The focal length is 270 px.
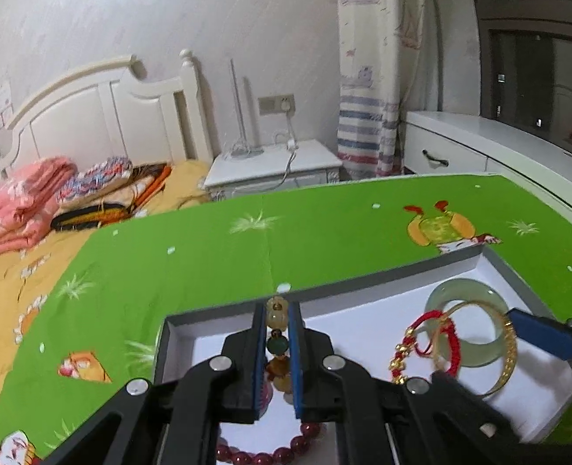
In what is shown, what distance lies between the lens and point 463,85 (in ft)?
2.444

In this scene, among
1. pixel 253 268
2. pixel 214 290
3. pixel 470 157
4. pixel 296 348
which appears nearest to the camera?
pixel 296 348

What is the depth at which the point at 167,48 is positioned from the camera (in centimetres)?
96.5

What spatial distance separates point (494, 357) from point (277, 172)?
88.2cm

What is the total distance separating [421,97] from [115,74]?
1314 mm

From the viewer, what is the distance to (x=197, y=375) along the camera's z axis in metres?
0.068

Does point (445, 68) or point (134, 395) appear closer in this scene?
point (134, 395)

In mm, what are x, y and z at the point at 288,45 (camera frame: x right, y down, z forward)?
(18, -871, 1045)

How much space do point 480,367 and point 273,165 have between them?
965 mm

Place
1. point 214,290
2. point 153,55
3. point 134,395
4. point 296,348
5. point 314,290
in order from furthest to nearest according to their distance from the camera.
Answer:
1. point 153,55
2. point 214,290
3. point 314,290
4. point 296,348
5. point 134,395

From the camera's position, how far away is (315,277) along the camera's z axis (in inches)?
9.72

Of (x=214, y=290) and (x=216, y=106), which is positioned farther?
(x=216, y=106)

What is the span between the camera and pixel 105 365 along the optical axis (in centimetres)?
17.1

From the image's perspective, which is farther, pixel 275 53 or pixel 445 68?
pixel 275 53

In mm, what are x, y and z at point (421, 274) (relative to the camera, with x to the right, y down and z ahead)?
(113, 34, 205)

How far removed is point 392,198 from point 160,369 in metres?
0.343

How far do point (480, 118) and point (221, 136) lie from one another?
1135mm

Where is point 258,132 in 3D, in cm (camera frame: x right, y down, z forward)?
(-13.0, -48.7, 125.3)

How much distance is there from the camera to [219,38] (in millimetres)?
985

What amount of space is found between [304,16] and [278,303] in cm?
134.9

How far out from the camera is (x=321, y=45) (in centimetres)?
105.9

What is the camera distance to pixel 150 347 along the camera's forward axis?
19.0 cm

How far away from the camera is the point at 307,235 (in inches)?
12.09
